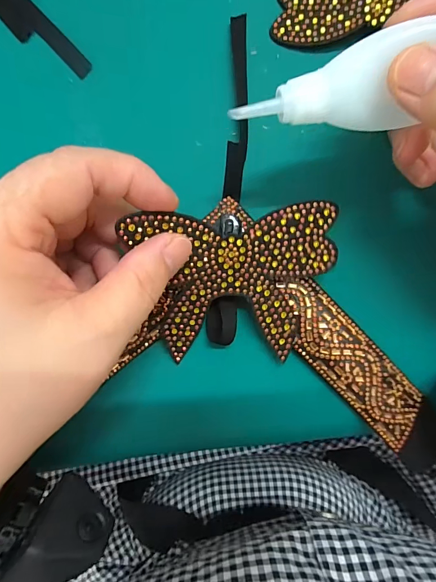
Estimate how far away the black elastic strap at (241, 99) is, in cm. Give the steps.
Opposite edges: (242, 14), (234, 200)
Real size ~ 9.2 cm
Size in the image = sqrt((242 - 234)**2 + (200 - 14)**2) = 186 px
Focal length ~ 360 px
Distance = focal length * real size / size in the image = 360 * 9.2 / 186 = 17.8 cm
